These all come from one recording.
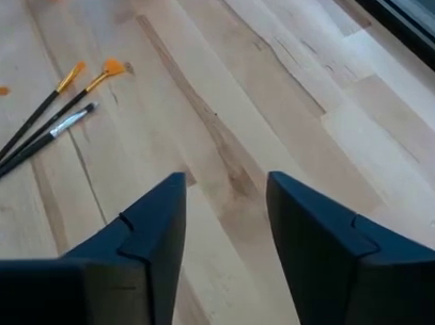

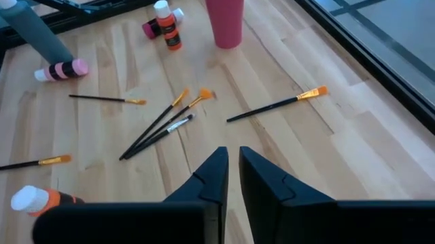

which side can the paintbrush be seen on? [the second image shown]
Right.
